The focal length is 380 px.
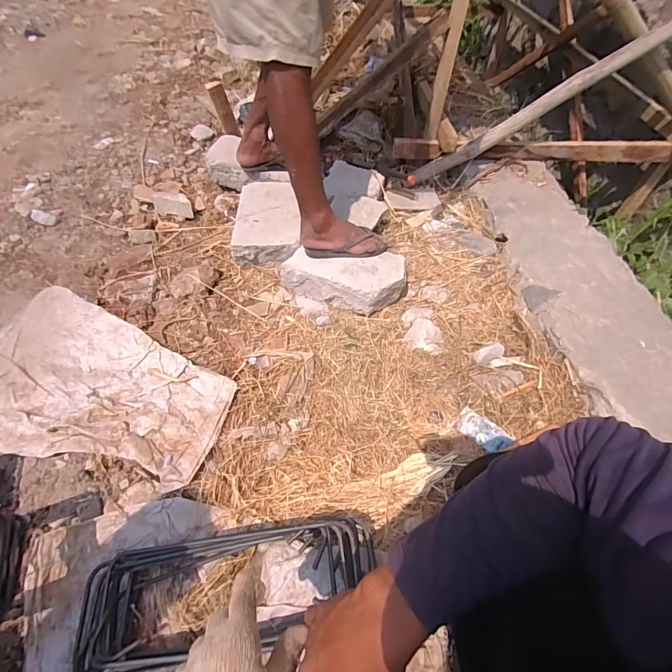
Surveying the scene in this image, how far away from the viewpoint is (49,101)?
6.782 feet

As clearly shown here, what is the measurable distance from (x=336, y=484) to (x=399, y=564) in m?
0.435

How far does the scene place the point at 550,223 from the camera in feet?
4.142

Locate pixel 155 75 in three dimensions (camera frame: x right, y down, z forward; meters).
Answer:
(-1.091, -1.579, 2.293)

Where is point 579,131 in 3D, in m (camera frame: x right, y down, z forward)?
(1.446, -1.217, 2.247)

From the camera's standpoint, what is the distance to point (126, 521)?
2.407 ft

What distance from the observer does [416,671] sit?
0.527 meters

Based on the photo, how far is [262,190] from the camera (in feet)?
4.198

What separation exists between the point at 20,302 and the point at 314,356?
35.34 inches

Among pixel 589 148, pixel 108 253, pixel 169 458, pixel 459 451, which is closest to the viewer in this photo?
pixel 459 451

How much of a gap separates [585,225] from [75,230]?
1746 millimetres

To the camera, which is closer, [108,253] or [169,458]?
[169,458]

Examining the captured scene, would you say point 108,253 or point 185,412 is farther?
point 108,253

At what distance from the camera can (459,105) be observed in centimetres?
189.0

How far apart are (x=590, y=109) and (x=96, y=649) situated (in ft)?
9.961

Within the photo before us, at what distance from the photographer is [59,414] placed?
0.845 meters

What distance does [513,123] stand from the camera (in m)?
1.388

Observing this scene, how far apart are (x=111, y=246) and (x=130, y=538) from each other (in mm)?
934

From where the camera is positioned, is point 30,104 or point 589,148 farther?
point 30,104

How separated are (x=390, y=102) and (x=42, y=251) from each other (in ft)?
4.838

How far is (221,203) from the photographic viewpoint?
1.421 m

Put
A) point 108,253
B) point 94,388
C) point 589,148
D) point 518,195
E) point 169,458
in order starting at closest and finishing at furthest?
point 169,458
point 94,388
point 108,253
point 518,195
point 589,148

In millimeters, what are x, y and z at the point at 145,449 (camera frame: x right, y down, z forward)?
(-402, 240, 799)
